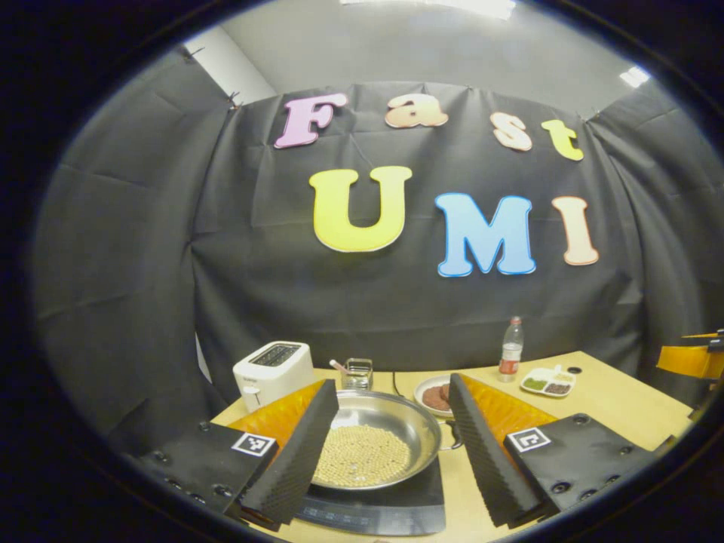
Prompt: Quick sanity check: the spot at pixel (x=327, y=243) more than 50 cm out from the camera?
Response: yes

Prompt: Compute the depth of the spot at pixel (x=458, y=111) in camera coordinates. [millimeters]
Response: 721 mm

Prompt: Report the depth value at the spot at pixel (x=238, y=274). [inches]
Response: 31.1 in

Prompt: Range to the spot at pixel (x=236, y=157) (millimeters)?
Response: 801 mm

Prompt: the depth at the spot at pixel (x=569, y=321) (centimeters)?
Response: 63.4 cm

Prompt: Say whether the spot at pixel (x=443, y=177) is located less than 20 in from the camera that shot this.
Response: no

